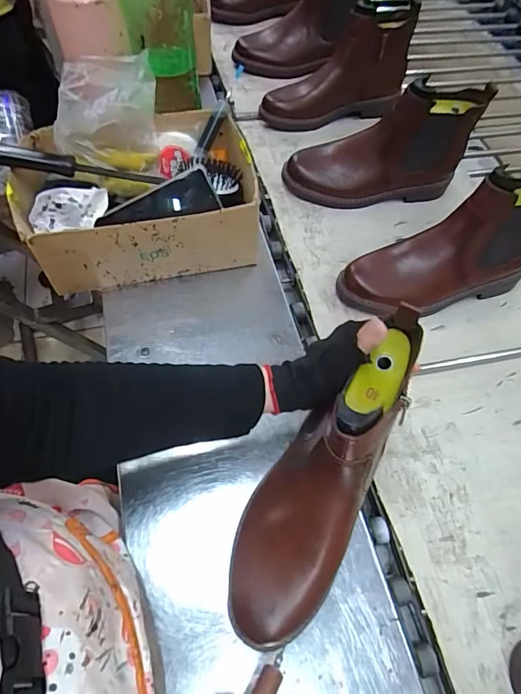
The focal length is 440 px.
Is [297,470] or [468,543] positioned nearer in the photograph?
[297,470]

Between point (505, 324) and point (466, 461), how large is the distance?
21.8 centimetres

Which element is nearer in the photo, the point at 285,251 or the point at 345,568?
the point at 345,568

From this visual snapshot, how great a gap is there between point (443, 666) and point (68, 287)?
1.865ft

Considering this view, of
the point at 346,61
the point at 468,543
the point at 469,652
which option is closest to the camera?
the point at 469,652

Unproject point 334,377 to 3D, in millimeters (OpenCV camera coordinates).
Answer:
(60, 25, 360)

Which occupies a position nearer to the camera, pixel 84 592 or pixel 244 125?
pixel 84 592

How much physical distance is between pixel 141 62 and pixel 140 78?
0.02 metres

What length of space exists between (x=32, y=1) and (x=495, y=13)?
1.08 meters

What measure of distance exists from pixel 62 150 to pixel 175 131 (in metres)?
0.15

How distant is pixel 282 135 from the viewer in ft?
2.65

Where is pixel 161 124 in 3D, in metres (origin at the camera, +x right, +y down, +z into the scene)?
(-0.133, -0.299, 0.596)

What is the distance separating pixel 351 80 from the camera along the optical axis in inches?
30.26

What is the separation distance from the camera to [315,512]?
369 mm

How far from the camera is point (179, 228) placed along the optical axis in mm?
507

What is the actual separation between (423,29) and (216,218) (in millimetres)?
882

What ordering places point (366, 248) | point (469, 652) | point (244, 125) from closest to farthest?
point (469, 652) < point (366, 248) < point (244, 125)

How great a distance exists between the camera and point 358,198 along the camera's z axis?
27.66 inches

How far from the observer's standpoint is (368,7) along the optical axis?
703 mm

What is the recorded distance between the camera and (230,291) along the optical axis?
58.9 cm

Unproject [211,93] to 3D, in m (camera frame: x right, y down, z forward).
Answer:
(-0.093, -0.480, 0.842)

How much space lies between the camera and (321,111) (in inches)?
31.71

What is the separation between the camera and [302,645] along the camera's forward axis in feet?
1.27
